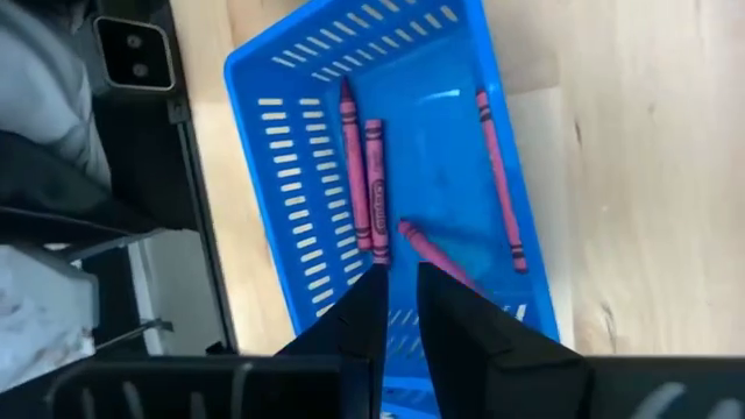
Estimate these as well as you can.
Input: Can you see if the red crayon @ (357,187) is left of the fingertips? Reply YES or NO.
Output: YES
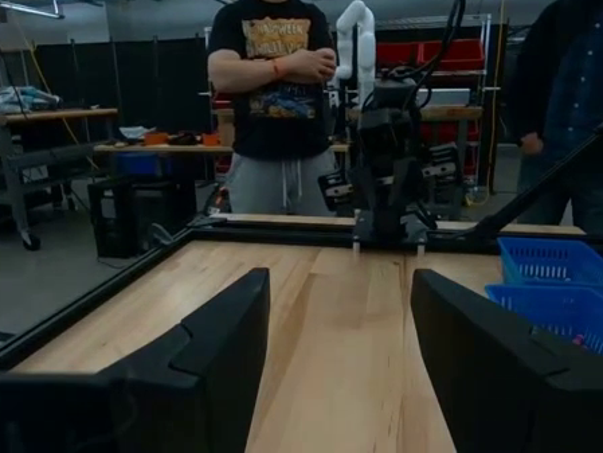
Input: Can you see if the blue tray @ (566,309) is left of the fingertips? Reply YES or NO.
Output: NO
